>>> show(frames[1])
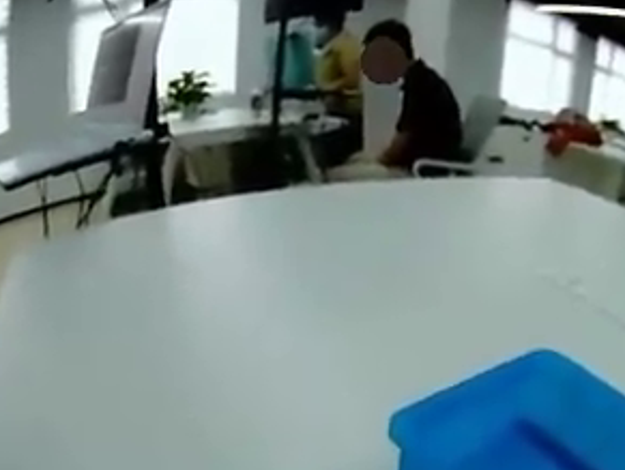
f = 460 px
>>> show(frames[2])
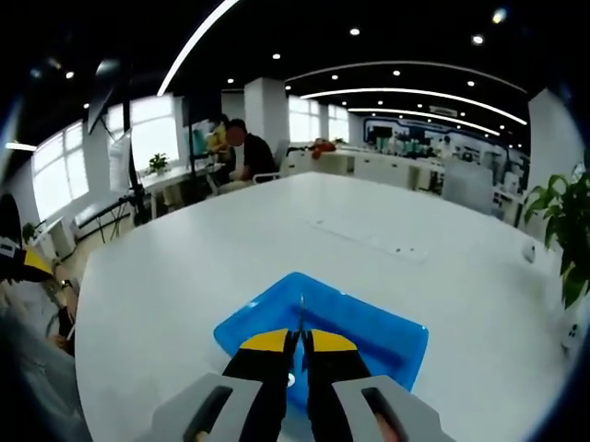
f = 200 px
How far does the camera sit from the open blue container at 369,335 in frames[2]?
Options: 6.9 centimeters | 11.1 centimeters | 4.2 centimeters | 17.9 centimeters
17.9 centimeters
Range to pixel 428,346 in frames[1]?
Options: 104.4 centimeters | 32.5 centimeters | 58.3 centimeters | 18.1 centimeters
32.5 centimeters
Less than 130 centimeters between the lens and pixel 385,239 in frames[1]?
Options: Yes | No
Yes
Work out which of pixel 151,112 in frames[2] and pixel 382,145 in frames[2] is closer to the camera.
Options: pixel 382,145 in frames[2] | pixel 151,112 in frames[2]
pixel 151,112 in frames[2]
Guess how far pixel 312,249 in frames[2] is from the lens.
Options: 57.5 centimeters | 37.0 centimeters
37.0 centimeters
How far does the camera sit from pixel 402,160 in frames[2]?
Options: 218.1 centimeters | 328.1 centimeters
218.1 centimeters
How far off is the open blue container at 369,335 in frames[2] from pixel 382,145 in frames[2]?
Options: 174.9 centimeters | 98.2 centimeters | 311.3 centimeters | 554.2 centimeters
554.2 centimeters
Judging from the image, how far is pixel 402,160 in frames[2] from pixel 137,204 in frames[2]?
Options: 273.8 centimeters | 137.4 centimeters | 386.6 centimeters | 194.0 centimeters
273.8 centimeters
